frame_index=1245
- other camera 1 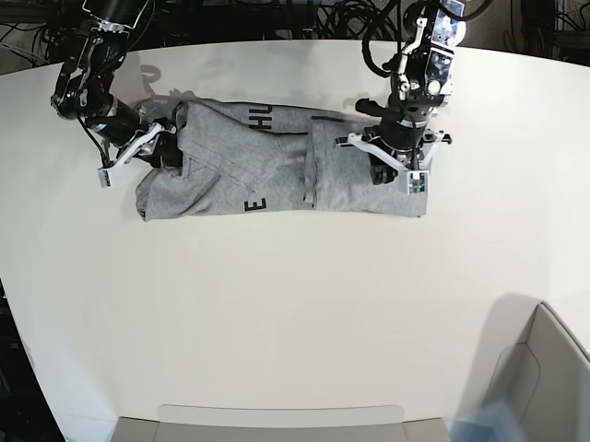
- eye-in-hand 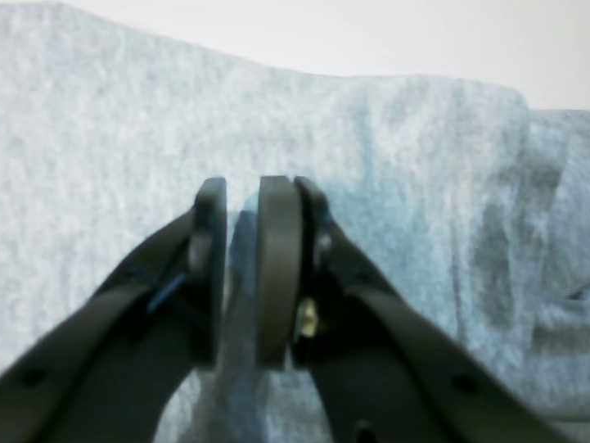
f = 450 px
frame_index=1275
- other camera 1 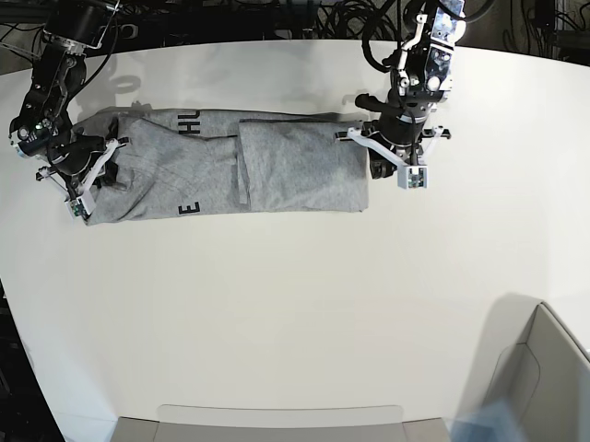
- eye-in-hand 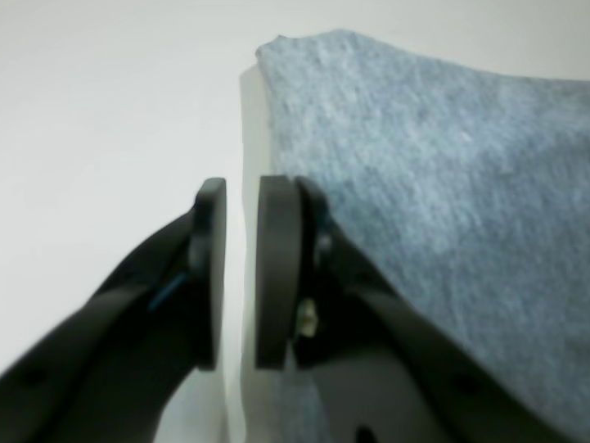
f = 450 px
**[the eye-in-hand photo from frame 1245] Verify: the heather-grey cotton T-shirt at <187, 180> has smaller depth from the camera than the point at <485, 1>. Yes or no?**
Yes.

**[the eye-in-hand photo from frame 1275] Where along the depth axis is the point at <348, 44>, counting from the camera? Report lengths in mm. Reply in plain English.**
Estimated at 188 millimetres.

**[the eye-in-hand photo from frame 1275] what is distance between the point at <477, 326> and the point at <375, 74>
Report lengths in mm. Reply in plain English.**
They're about 106 millimetres apart.

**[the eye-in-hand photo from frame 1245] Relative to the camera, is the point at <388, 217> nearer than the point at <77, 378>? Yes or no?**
No.

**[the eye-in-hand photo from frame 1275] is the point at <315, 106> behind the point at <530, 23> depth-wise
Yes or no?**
No.

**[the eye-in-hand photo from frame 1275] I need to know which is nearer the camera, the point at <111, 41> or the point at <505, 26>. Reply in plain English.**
The point at <111, 41> is in front.

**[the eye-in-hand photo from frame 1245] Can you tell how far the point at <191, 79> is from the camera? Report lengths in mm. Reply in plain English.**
Close to 177 millimetres.

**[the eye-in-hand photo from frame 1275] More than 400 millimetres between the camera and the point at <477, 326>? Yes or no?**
No.

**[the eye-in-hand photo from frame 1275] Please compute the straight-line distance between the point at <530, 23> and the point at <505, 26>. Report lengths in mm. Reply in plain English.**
Estimated: 15 millimetres.

